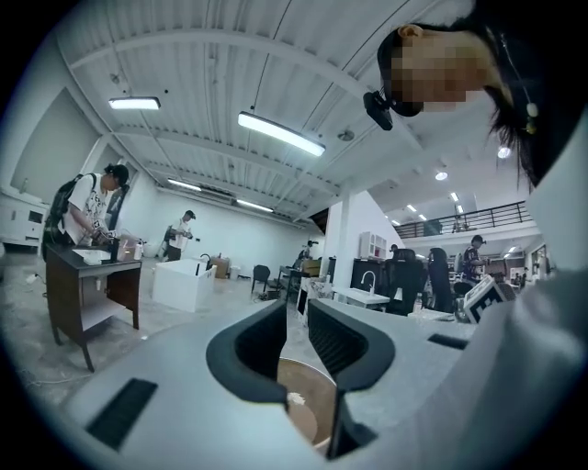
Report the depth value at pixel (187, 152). 2.37m
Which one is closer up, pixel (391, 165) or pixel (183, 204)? pixel (391, 165)
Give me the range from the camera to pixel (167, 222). 3.73m
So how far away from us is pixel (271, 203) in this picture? 4.11m
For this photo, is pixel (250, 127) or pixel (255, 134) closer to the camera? pixel (250, 127)
